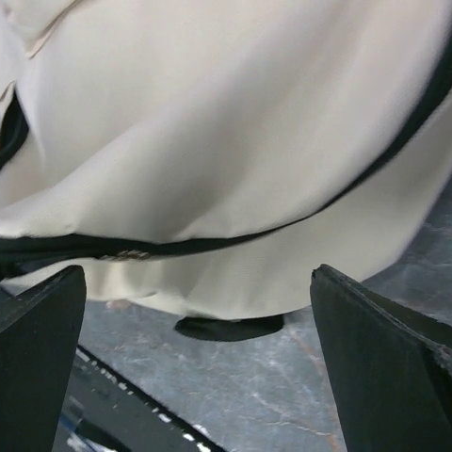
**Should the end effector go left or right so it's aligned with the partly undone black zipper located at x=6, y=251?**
left

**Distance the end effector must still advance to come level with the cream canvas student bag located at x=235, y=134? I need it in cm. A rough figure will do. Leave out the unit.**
4

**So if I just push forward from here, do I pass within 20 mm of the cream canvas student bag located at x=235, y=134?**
nope

